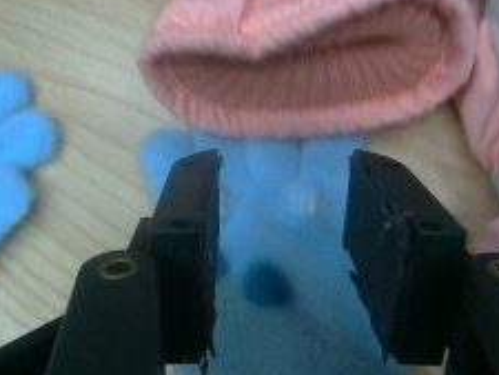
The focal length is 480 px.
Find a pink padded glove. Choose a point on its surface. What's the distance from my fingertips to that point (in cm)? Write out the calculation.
Where the fingertips would meet: at (274, 207), depth ≈ 11.2 cm
Pink padded glove: at (311, 41), depth ≈ 13.8 cm
Ahead = object depth - fingertip depth = 13.8 - 11.2 = 2.6 cm
Right of the fingertips ≈ 1.3 cm
Down from the fingertips ≈ -4.6 cm
Straight-line distance = √(ahead² + right² + down²) = √(2.6² + 1.3² + (-4.6)²) = 5.4 cm
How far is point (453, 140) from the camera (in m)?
0.161
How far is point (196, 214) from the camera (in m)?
0.080
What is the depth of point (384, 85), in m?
0.152
